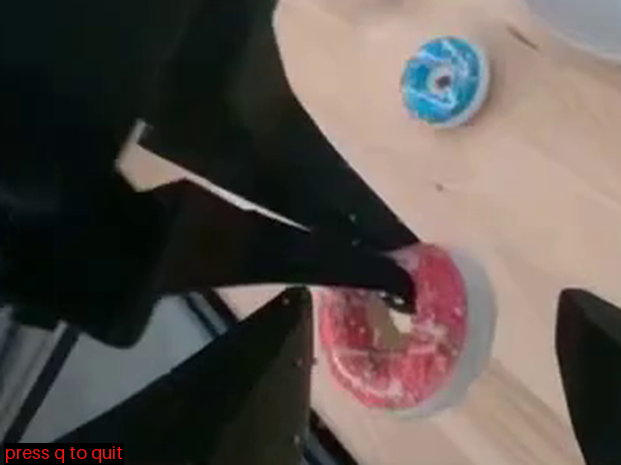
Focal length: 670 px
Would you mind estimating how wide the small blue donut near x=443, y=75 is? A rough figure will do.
Probably around 0.05 m.
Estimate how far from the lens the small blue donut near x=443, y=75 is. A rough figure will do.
Roughly 0.35 m.
